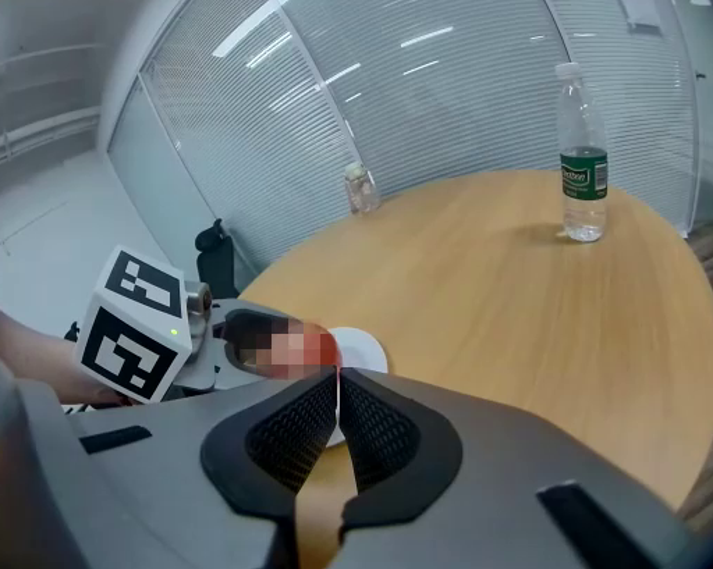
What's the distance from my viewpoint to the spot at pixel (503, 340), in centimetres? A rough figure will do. 18 cm.
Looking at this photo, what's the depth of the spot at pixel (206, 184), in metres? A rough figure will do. 1.06 m.
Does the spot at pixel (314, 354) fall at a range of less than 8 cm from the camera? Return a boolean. False
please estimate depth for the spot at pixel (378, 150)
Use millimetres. 798 mm.
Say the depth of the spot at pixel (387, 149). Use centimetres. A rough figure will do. 79 cm.
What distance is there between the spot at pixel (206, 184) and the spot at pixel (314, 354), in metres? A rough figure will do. 1.44 m.
